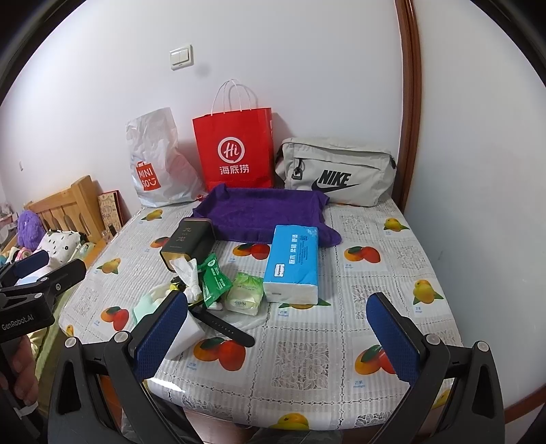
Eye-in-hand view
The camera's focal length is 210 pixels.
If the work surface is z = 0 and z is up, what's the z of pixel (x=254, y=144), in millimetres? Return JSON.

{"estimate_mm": 173}

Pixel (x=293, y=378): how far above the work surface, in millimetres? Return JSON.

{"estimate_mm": 0}

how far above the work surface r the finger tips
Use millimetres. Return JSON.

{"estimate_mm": 204}

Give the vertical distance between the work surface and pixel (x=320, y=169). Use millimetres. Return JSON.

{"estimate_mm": 103}

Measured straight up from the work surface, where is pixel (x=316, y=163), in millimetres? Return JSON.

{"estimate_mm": 119}

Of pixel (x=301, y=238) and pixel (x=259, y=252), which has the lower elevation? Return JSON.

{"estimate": "pixel (x=259, y=252)"}

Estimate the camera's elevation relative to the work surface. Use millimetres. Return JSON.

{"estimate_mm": 310}

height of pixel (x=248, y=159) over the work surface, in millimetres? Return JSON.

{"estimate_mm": 126}

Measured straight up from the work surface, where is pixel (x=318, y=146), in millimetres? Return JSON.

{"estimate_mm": 166}

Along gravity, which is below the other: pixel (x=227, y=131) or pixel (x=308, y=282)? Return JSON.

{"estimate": "pixel (x=308, y=282)"}

